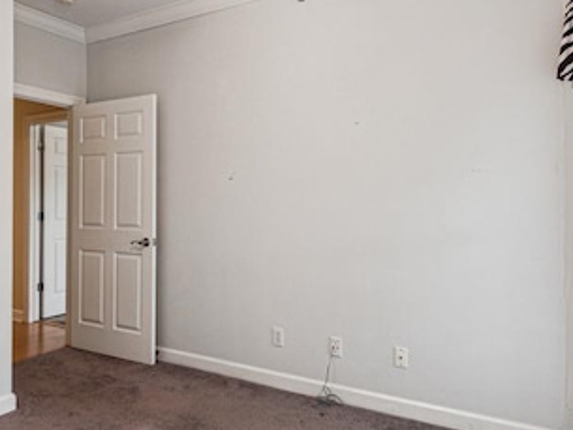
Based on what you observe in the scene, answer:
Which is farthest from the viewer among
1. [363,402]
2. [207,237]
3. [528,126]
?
[207,237]

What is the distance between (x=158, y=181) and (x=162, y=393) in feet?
4.99

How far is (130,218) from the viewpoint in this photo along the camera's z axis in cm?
375

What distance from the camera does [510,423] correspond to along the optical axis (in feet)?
8.64

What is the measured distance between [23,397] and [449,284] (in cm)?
259

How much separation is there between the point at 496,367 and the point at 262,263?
1.47m

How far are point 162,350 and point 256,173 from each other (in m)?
1.52

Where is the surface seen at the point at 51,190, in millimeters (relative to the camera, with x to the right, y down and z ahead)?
(-2418, -254, 5059)

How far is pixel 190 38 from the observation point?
142 inches

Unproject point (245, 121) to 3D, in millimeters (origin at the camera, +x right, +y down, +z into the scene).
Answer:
(-289, -631, 3393)

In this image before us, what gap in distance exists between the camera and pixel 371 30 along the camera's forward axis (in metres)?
2.95

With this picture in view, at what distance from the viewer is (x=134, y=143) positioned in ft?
12.2

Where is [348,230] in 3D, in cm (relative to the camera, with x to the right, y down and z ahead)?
(35, 8, 305)

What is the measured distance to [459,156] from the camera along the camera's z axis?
2.73 metres

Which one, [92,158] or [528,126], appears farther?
[92,158]

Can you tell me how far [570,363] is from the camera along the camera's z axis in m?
2.48

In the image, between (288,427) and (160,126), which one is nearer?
(288,427)

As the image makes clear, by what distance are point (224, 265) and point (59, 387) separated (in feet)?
4.32

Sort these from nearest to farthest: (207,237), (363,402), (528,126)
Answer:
(528,126) < (363,402) < (207,237)

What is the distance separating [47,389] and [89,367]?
18.3 inches

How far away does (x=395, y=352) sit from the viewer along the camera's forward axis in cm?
292

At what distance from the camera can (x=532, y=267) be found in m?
2.56

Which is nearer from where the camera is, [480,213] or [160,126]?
[480,213]
